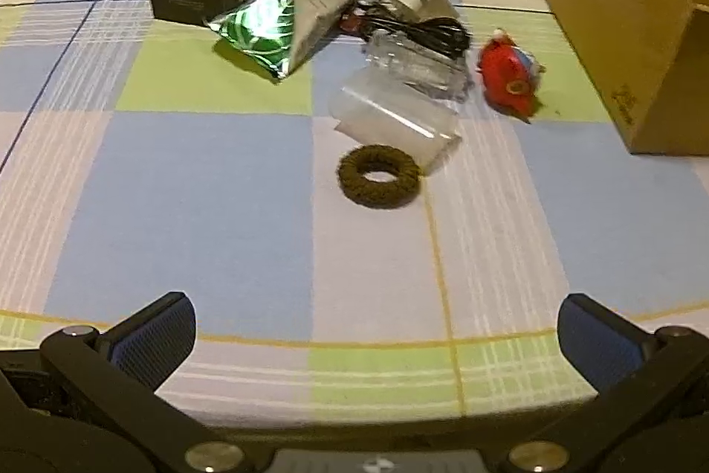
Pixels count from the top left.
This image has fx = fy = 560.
Prompt: need width of the red toy
Response: It's about 54 mm across.

Prompt: I want to know how far the cardboard box at (704,46) is from the camera.
Response: It's 321 mm away.

